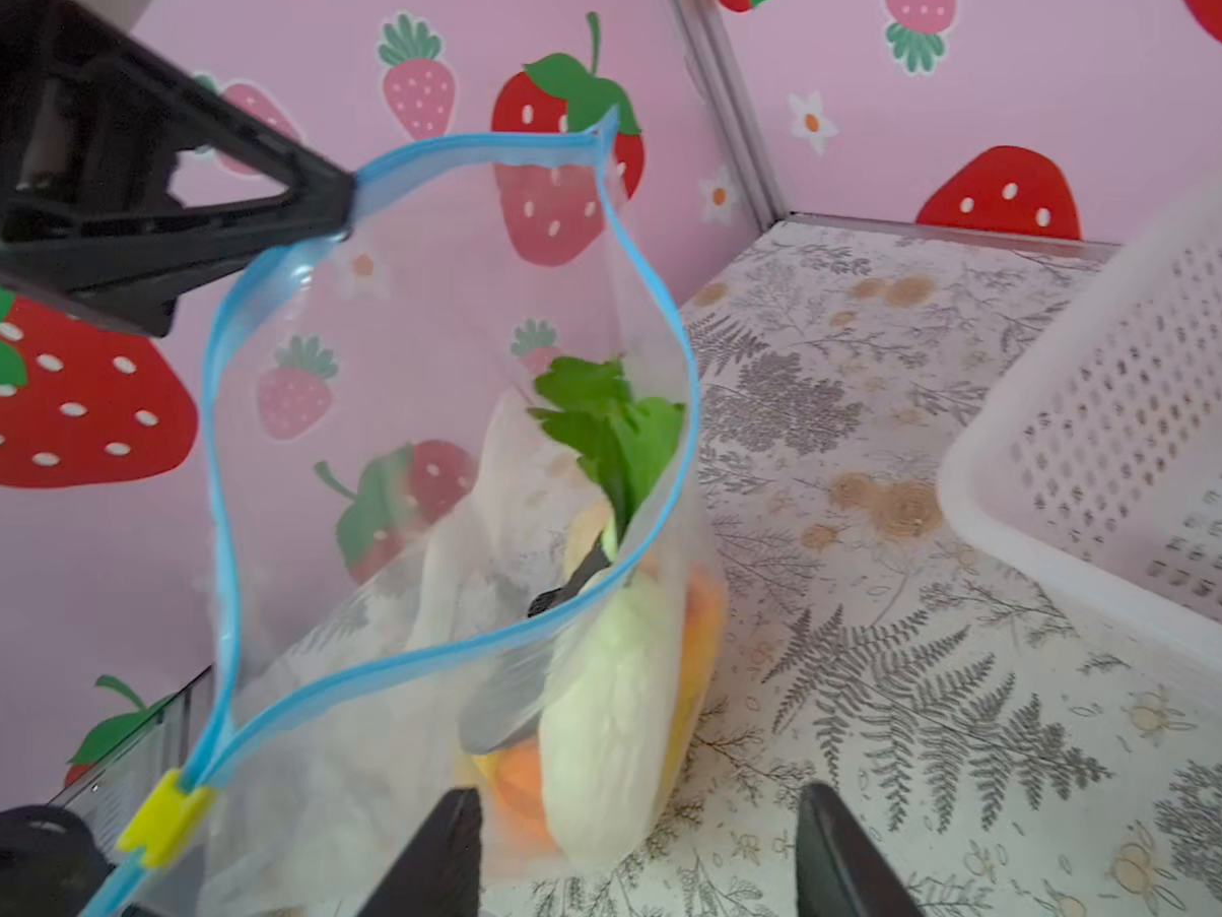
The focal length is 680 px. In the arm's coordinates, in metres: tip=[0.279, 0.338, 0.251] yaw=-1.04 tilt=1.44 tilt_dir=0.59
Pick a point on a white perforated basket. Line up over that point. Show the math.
White perforated basket: at (1047, 436)
Going straight down, the gripper lands: below the picture
Error right in the picture ≈ 0.134 m
Error up in the picture ≈ 0.194 m
Picture right, in the arm's axes = (cos(yaw), sin(yaw)) = (cos(-1.04), sin(-1.04)) = (0.506, -0.862)
Picture up, in the arm's axes = (-sin(yaw), cos(yaw)) = (0.862, 0.506)
Move = error right * picture right + error up * picture up = 0.134 * (0.506, -0.862) + 0.194 * (0.862, 0.506) = (0.235, -0.017) m
New position = tip + move = (0.279, 0.338) + (0.235, -0.017) = (0.514, 0.321) m
Distance to move = sqrt(0.235^2 + (-0.017)^2) = 0.236 m
Already lined up (within 0.02 m)? 0.236 >= 0.02, so no
